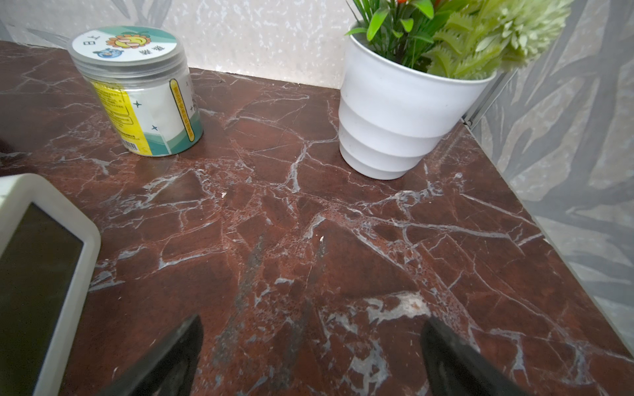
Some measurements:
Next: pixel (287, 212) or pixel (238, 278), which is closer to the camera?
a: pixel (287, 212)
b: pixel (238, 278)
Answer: b
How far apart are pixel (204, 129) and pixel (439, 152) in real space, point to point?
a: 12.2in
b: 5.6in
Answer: a
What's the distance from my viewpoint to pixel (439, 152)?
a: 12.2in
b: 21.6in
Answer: a
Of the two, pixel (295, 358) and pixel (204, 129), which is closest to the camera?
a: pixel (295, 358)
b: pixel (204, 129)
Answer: a
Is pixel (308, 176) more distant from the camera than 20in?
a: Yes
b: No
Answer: b
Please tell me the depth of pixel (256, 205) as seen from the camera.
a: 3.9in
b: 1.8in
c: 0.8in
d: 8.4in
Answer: d
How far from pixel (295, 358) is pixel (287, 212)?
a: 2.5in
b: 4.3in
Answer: b
